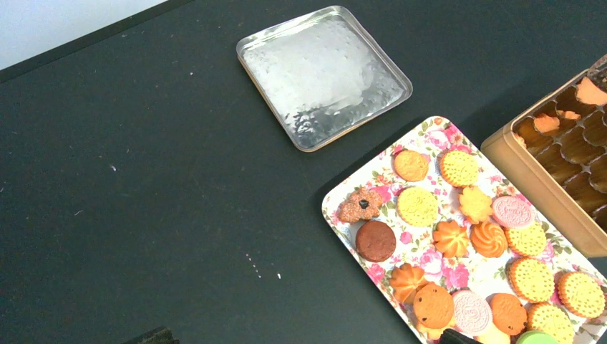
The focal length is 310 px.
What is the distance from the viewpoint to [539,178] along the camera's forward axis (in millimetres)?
350

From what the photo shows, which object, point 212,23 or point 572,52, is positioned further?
point 572,52

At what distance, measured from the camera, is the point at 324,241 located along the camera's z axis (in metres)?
0.349

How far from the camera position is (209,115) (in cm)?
39.1

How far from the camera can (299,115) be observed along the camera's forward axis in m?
0.398

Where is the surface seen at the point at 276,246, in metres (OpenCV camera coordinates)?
(-0.032, 0.080, 0.343)

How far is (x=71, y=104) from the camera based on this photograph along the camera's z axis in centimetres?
38.1

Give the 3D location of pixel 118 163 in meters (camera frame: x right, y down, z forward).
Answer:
(-0.219, -0.013, 0.361)

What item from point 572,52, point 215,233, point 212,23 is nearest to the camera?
point 215,233

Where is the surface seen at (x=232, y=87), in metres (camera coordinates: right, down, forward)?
(-0.097, -0.114, 0.408)

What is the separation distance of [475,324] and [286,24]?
17.28 inches

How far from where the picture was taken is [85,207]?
0.340 metres

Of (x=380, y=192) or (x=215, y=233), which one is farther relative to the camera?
(x=380, y=192)

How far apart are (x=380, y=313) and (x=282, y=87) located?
29.5 cm

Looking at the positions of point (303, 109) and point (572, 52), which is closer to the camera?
point (303, 109)

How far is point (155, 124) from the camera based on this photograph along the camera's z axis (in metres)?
0.381

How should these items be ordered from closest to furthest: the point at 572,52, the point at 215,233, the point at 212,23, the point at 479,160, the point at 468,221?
the point at 215,233
the point at 468,221
the point at 479,160
the point at 212,23
the point at 572,52

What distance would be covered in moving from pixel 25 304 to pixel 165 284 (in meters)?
0.133

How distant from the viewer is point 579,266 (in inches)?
14.00

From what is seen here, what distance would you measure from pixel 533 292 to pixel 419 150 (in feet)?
0.658

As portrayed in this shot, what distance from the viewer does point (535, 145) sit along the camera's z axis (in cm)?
38.1

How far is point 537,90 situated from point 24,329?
68.4 cm

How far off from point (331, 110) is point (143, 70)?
252 mm
